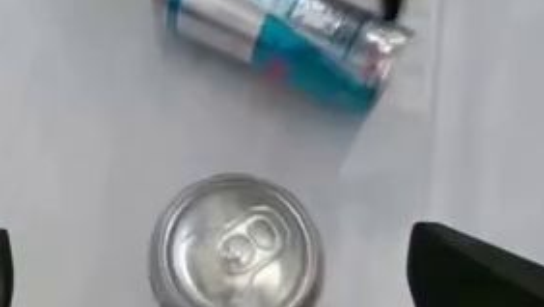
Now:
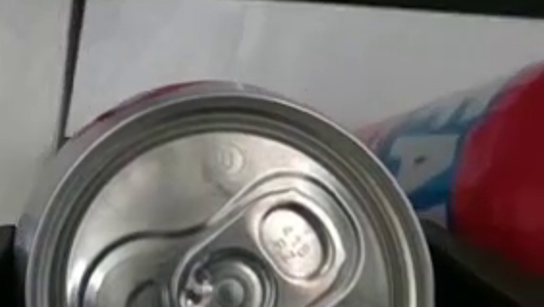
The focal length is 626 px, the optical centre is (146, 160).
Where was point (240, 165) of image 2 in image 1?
out of view
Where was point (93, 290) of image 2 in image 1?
out of view
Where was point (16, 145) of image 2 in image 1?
out of view
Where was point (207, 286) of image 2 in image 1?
out of view
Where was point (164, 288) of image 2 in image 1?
out of view
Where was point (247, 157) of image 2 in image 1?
out of view
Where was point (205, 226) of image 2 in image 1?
out of view
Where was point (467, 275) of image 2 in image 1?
on the gripper
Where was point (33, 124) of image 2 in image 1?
out of view
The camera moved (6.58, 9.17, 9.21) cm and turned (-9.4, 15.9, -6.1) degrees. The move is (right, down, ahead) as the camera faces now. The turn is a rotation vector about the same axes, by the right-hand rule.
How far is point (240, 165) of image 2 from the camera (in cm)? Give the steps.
Match in image 1: out of view, so can't triangulate
Depth by eye ~ 8.9 cm
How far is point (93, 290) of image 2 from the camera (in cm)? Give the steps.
Match in image 1: out of view, so can't triangulate
Depth by eye ~ 8.5 cm
